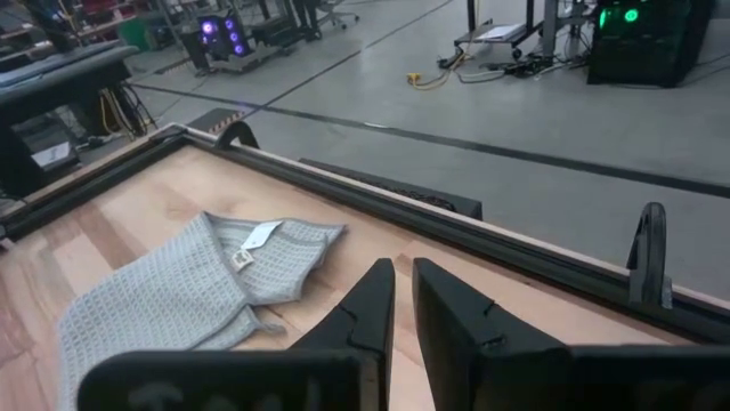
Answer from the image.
pixel column 185, row 201 z-depth (centimeters) ... 54
the folded light-blue cloth at column 171, row 290 z-depth (centimeters) ... 37
pixel column 419, row 151 z-depth (centimeters) ... 220
